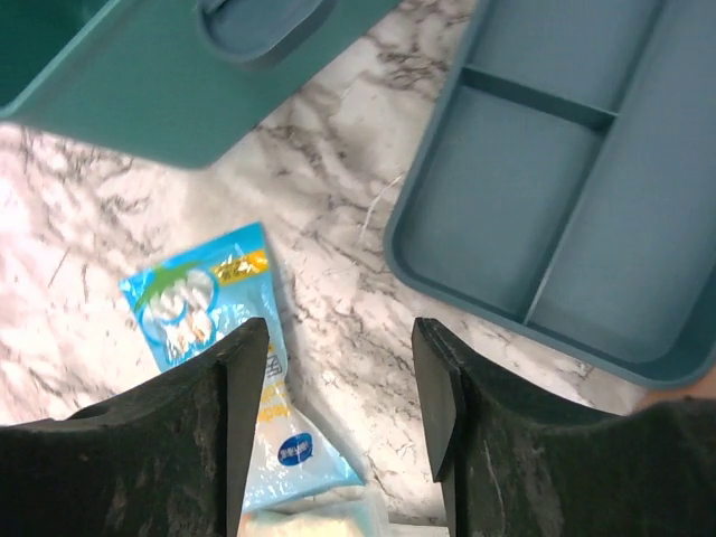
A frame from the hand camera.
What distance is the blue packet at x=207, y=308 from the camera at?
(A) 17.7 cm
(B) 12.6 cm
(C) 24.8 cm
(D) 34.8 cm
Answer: C
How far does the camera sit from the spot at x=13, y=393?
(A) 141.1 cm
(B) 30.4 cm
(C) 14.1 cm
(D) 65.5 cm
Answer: B
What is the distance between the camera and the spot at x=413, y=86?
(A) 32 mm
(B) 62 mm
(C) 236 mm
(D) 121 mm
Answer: C
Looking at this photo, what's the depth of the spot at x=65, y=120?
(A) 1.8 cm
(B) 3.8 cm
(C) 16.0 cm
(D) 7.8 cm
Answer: C
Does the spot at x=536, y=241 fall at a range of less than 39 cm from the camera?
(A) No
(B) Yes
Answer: B
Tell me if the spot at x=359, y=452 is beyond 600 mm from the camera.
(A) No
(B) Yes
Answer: A
